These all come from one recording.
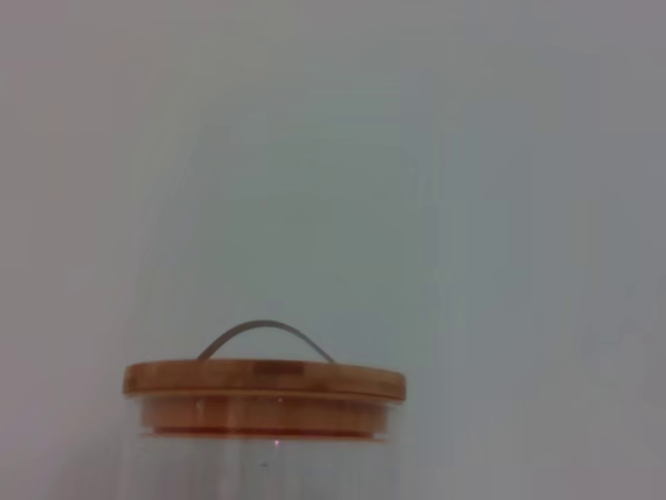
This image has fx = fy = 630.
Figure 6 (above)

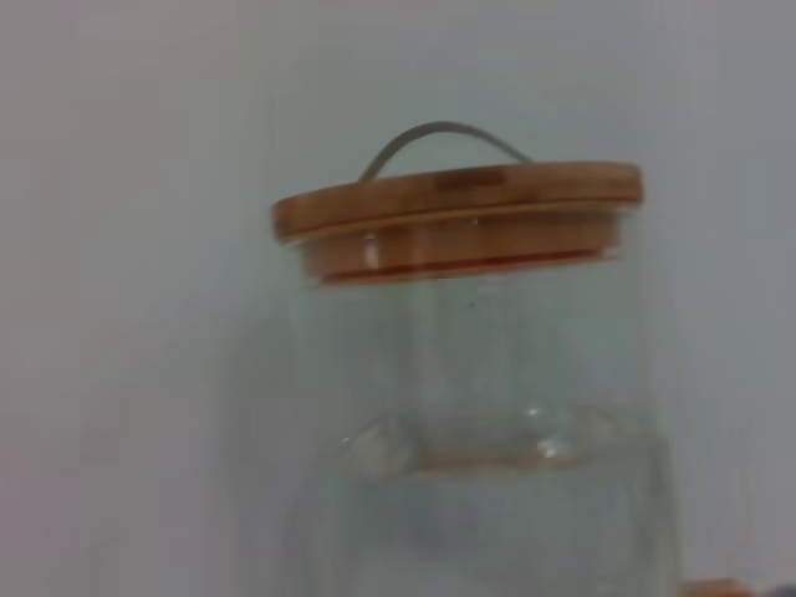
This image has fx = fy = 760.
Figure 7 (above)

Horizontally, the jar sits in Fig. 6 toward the left.
